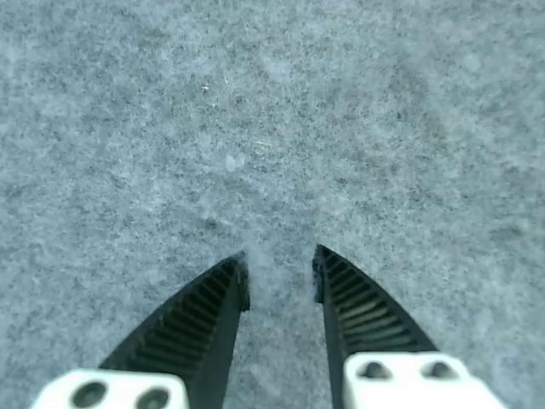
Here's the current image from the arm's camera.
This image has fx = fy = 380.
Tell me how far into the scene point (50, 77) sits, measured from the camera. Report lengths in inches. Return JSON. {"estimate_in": 5.4}
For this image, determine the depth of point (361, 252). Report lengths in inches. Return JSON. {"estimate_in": 5.1}
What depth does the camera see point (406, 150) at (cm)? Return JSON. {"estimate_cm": 13.1}
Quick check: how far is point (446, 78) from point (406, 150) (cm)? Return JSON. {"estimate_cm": 2.8}
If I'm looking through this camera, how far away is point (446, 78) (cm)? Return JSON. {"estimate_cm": 13.1}
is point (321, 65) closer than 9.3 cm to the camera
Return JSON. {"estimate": false}
